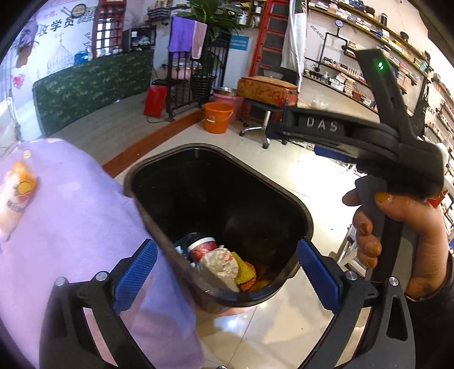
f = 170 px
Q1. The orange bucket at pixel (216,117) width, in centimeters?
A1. 26.0 cm

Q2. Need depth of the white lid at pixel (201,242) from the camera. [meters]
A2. 0.427 m

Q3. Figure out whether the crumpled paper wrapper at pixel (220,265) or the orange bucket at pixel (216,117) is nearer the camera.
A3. The crumpled paper wrapper

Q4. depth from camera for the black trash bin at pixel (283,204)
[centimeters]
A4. 28.0 cm

